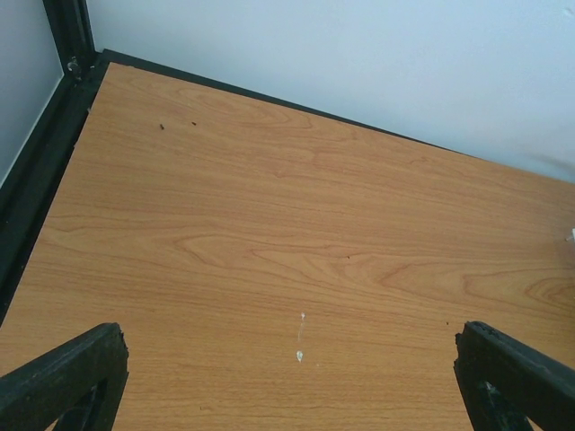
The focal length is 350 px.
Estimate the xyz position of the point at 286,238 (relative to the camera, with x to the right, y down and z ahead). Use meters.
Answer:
(0.002, 0.021, 0.346)

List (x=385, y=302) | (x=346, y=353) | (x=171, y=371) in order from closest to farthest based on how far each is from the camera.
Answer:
(x=171, y=371) → (x=346, y=353) → (x=385, y=302)

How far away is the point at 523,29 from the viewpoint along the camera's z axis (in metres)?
0.36

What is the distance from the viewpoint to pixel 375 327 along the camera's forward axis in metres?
0.33

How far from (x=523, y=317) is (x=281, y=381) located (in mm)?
296

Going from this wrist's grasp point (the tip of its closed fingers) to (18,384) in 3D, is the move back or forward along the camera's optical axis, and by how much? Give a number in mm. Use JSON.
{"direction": "back", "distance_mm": 34}

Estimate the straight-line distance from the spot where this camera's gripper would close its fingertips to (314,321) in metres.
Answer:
0.23

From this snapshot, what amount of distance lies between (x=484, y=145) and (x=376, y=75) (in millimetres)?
212

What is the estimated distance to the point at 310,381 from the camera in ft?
0.95

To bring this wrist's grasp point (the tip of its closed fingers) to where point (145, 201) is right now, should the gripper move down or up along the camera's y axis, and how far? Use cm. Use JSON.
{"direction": "up", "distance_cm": 4.8}

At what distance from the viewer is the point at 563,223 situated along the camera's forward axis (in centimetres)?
50.0

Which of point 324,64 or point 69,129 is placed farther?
point 324,64

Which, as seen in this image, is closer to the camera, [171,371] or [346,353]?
[171,371]

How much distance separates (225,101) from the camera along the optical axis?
405mm

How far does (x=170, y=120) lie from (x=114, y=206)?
11.3 cm

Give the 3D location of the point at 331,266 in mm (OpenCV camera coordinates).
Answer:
(46, 49, 347)

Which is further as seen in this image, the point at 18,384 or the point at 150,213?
the point at 150,213

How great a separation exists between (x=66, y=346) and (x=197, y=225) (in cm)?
24.9

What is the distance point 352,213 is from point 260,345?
174mm

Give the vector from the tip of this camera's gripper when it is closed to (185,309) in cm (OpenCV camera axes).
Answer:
(-8.2, 4.1, 19.1)

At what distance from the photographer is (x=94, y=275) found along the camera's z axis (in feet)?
0.91

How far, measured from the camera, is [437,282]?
38.0 centimetres

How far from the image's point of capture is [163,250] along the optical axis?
11.91 inches

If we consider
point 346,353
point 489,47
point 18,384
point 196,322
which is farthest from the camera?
point 489,47

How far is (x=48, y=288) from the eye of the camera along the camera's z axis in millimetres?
262

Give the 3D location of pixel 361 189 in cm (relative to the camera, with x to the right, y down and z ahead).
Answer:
(8.9, -3.1, 40.7)

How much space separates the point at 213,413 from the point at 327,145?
30.2cm
